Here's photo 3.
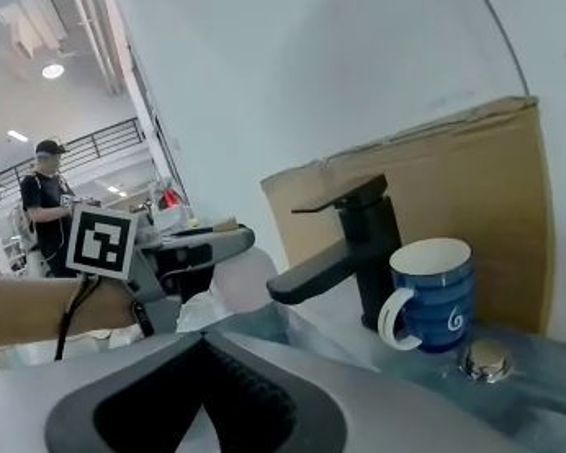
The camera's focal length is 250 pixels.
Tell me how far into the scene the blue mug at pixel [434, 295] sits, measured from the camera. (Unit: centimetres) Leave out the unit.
20.0
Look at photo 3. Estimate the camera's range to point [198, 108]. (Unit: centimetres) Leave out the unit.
101.7
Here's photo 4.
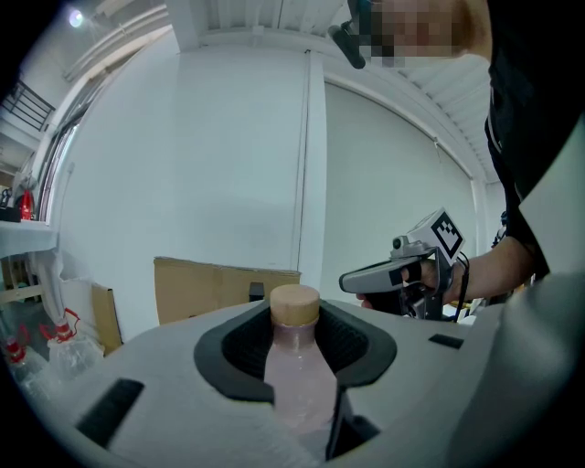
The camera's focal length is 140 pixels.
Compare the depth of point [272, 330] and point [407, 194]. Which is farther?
point [407, 194]
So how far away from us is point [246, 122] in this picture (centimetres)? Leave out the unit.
55.9
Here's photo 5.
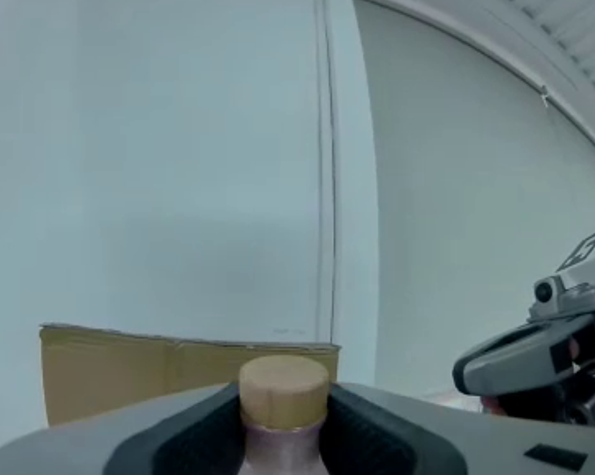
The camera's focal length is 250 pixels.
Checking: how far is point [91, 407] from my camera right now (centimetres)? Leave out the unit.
32.9
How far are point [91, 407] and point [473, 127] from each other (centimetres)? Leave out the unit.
165.4
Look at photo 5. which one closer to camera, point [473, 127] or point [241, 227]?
point [241, 227]
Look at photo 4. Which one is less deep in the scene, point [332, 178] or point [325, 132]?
point [325, 132]
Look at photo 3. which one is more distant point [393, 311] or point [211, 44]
point [211, 44]
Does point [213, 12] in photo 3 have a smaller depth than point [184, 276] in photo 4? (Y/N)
N
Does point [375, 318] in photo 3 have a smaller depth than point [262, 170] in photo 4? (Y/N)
Y
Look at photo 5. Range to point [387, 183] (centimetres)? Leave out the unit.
82.1
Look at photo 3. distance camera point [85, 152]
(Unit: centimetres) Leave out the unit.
475.7
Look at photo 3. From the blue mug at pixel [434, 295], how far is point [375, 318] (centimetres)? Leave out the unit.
9.9
